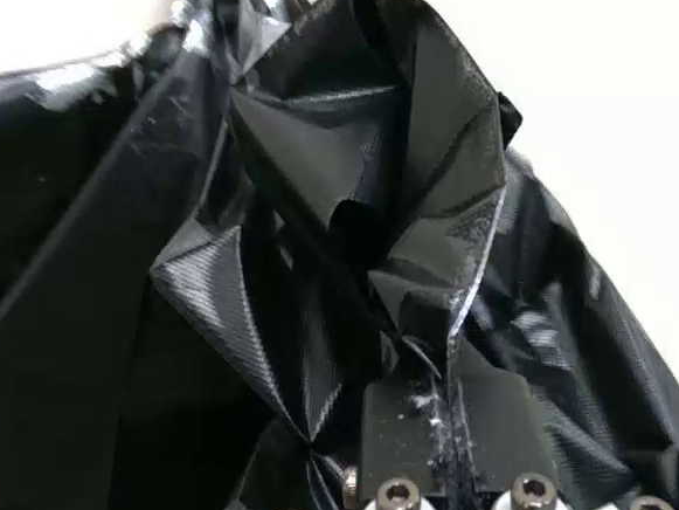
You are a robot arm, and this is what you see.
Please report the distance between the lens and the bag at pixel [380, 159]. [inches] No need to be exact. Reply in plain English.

The depth of the bag at pixel [380, 159] is 6 inches.

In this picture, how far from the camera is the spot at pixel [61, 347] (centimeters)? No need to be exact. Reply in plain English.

Along the camera's viewing axis, the spot at pixel [61, 347] is 28 centimeters out.

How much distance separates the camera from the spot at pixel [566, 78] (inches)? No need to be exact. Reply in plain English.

The range from the camera to the spot at pixel [566, 78] is 17 inches.

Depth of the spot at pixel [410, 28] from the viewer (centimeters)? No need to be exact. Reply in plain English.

The distance from the camera to the spot at pixel [410, 28] is 16 centimeters.

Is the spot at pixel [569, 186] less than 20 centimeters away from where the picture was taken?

No

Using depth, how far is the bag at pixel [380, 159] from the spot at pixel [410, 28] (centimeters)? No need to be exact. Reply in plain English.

The spot at pixel [410, 28] lies at a distance from the bag at pixel [380, 159] of about 3 centimeters.

